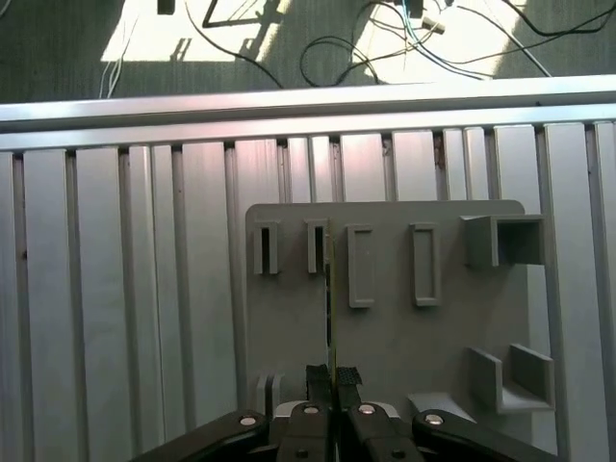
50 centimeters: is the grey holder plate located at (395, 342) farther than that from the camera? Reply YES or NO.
NO
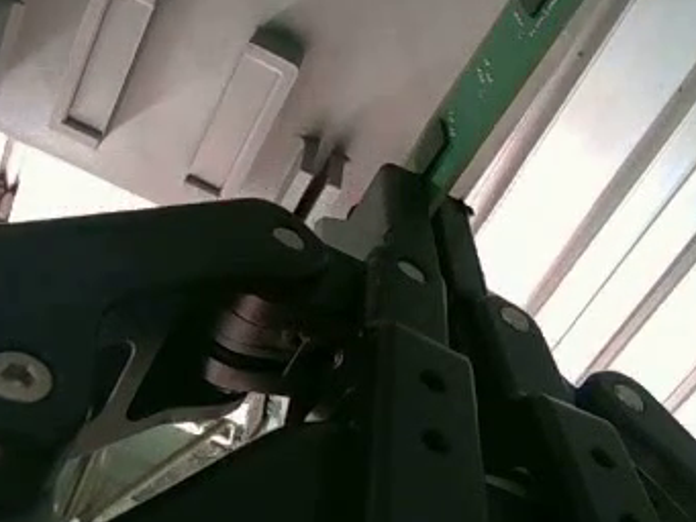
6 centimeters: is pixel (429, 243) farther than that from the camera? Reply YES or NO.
YES
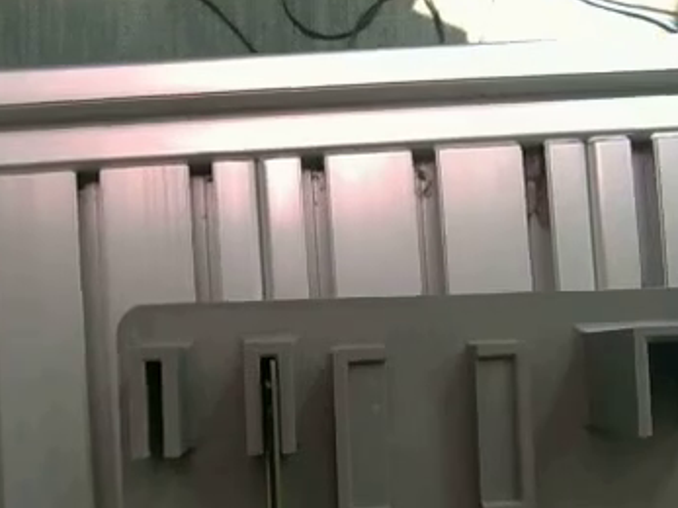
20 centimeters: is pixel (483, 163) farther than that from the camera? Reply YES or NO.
YES
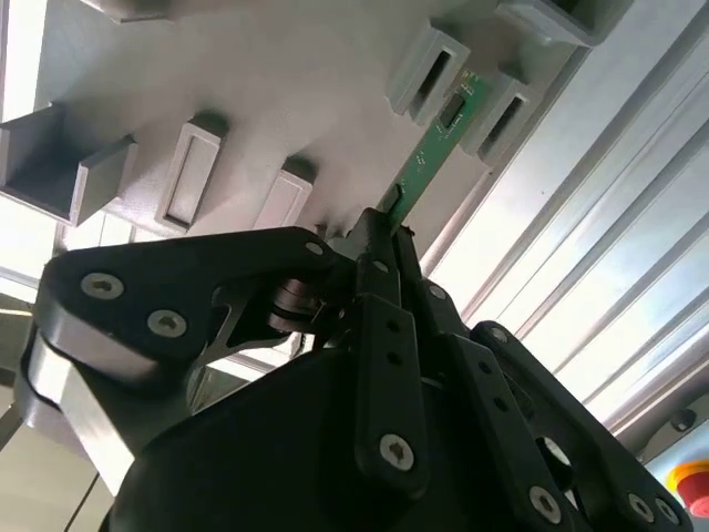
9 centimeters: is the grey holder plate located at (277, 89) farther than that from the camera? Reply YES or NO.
YES
